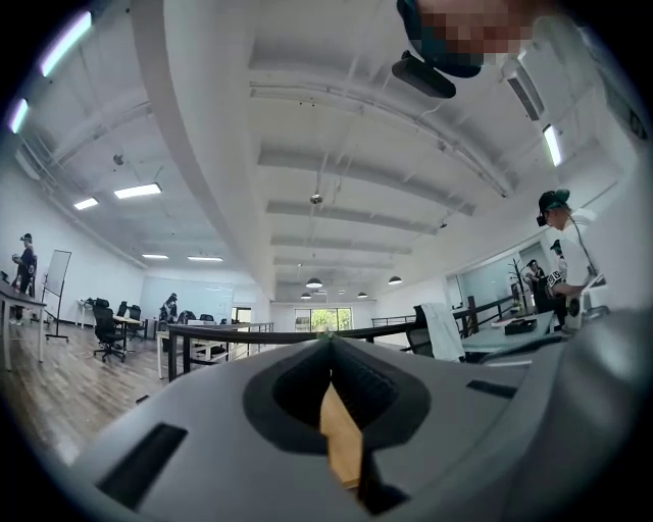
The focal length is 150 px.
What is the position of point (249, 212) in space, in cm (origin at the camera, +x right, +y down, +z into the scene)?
(-136.5, -86.1, 247.6)

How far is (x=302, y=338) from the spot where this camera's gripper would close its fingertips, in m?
1.025

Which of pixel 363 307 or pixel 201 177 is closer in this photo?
pixel 201 177

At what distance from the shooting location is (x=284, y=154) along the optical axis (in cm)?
229.4

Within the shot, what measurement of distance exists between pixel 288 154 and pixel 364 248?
382.5cm

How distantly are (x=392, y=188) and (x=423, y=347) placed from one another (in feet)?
9.406

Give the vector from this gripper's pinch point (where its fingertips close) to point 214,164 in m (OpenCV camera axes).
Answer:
(-1.044, -0.948, 0.987)

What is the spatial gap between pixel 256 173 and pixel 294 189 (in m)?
0.851

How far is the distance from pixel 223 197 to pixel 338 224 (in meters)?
3.244

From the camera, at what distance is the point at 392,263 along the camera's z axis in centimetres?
621.4

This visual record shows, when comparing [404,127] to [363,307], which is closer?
[404,127]

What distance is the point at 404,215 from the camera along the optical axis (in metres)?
3.943

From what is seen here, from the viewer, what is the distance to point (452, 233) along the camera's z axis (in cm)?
429.1

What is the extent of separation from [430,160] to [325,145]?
1.963 metres

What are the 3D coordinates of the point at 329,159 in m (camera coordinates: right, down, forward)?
(0.032, -1.807, 2.438)

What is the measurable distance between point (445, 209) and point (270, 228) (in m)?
5.015

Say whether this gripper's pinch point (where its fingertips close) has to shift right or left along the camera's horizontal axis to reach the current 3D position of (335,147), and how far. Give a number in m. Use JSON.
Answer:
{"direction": "right", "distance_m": 0.123}

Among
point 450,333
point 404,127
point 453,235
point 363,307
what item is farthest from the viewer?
point 363,307

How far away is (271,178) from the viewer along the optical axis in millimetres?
2772

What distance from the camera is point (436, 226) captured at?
4.418m

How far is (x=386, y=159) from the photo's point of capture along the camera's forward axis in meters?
2.397

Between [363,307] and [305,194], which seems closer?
[305,194]

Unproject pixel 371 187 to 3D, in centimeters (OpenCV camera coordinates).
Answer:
(95.1, -158.8, 303.1)

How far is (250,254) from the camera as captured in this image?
9.123ft

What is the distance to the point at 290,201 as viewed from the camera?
3.468 m

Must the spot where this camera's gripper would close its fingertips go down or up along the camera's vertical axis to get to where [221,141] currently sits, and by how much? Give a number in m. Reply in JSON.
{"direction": "up", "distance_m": 1.218}

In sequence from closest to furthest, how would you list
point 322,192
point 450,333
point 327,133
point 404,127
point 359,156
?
point 450,333, point 404,127, point 327,133, point 359,156, point 322,192
